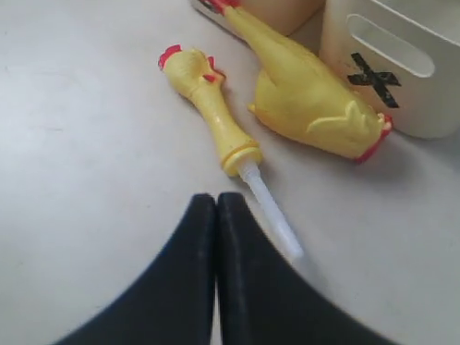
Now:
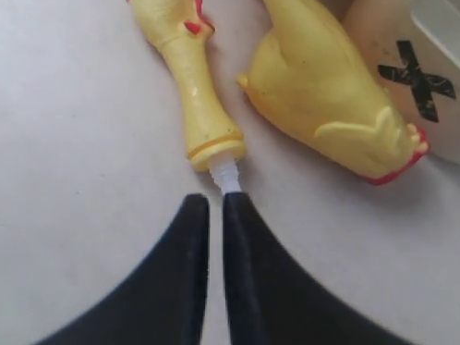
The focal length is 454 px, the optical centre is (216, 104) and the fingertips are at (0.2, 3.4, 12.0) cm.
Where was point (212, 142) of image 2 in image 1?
[235, 150]
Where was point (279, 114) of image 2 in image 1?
[280, 123]
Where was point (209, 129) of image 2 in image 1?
[232, 142]
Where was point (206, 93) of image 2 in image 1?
[226, 119]
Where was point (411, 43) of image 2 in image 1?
[359, 53]
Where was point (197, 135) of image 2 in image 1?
[224, 148]
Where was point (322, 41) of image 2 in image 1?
[294, 64]
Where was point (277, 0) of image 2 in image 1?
[258, 44]
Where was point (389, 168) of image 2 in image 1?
[366, 146]
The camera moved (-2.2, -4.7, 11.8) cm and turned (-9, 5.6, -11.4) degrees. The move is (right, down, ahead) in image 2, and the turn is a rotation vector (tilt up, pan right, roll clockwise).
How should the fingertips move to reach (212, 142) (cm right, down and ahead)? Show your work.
Match in image 1: (235, 150)
Lens distortion: small
With the camera's turn undone = (235, 150) rotated by (9, -5.6, 11.4) degrees = (188, 77)
Disparity in y = 77 − 142 = -65 px
Pixels from centre = 77 − 104 = -27 px
Depth = (focal length × move down − pixels from centre × move ahead) / disparity = (454 × (-4.7) − (-27) × 11.8) / (-65) = (-2133.8 − (-318.6)) / (-65) = -1815.2 / (-65) = 27.9 cm
Right of the camera = (x − centre x) × depth / focal length = (212 − 216) × 27.9 / 454 = -0.2 cm
Down from the camera = (y − centre y) × depth / focal length = (142 − 104) × 27.9 / 454 = 2.3 cm
From the fingertips = (right, down, depth) − fingertips = (-0.2, 2.3, 27.9) − (0.2, 3.4, 12.0) = (-0.4, -1.1, 15.9) cm
Is that point where the fingertips would close? no
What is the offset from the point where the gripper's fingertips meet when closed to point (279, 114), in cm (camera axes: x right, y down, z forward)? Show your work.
Match in image 1: (280, 123)
Lens distortion: small
With the camera's turn undone = (280, 123) rotated by (9, -5.6, 11.4) degrees = (238, 60)
Disparity in y = 60 − 114 = -54 px
Pixels from centre = 60 − 104 = -44 px
Depth = (focal length × move down − pixels from centre × move ahead) / disparity = (454 × (-4.7) − (-44) × 11.8) / (-54) = (-2133.8 − (-519.2)) / (-54) = -1614.6 / (-54) = 29.9 cm
Right of the camera = (x − centre x) × depth / focal length = (279 − 216) × 29.9 / 454 = 4.1 cm
Down from the camera = (y − centre y) × depth / focal length = (114 − 104) × 29.9 / 454 = 0.7 cm
From the fingertips = (right, down, depth) − fingertips = (4.1, 0.7, 29.9) − (0.2, 3.4, 12.0) = (3.9, -2.7, 17.9) cm
Is that point where the fingertips would close? no
